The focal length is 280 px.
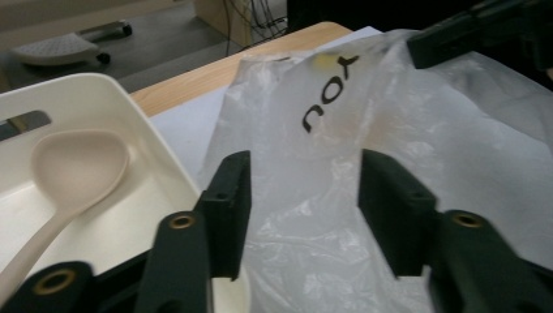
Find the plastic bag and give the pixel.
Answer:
[406, 145]

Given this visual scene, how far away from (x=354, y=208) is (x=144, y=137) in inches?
8.22

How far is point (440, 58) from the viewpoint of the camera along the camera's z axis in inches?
7.72

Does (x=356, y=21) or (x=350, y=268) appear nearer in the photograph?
(x=350, y=268)

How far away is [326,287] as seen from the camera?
233 mm

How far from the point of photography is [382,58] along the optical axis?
21.9 centimetres

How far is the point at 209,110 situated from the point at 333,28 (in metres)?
0.363

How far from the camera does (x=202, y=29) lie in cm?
181.0

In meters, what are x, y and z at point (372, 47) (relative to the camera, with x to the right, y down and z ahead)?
(0.078, -0.089, 0.231)

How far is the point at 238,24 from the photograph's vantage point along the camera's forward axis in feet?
5.180

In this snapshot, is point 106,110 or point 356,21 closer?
point 106,110

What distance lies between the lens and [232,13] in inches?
60.81

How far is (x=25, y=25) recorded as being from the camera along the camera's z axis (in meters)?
1.009

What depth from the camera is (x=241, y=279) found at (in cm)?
14.8

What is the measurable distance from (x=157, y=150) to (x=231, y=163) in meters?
0.157

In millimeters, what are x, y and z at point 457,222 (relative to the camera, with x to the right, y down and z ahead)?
(42, 15, 65)

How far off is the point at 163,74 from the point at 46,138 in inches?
52.17

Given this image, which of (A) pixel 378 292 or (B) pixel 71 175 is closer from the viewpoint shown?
(A) pixel 378 292
